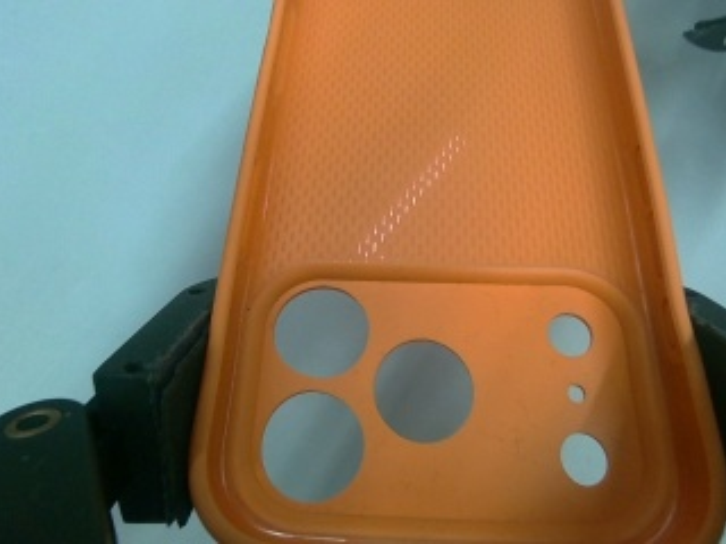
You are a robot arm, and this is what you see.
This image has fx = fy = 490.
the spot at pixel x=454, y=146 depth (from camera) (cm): 9.4
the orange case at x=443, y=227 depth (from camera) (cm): 8.6
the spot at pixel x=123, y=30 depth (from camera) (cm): 21.7
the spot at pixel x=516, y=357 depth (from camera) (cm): 7.7
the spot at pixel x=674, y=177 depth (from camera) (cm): 17.6
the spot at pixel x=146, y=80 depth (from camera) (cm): 20.7
